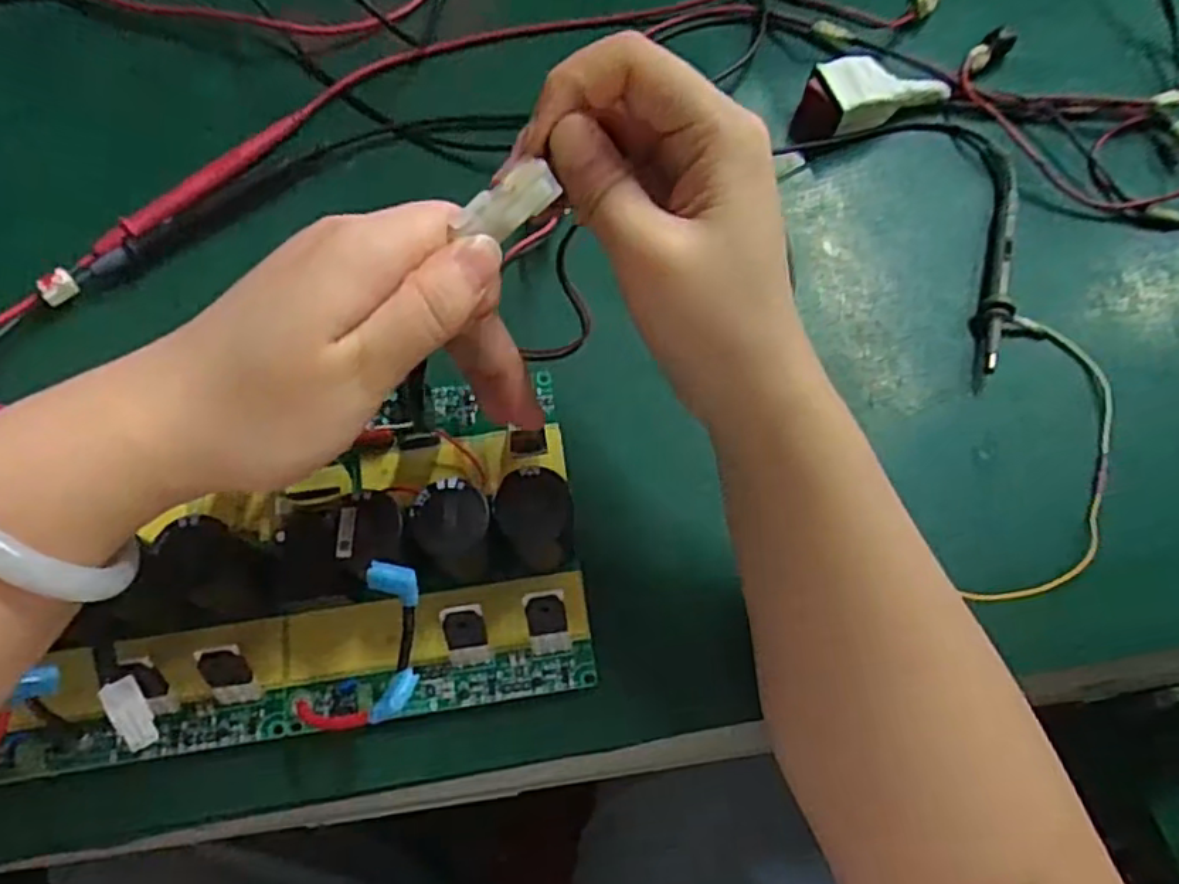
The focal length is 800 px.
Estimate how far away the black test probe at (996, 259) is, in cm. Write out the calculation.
Endpoints: (1000, 149), (992, 374)
Actual size ≈ 11.0 cm
Size in pixels = sqrt((1000 - 992)^2 + (374 - 149)^2) = 225 px
Depth = focal length * actual size / size in pixels = 800 * 11.0 / 225 = 39.1 cm
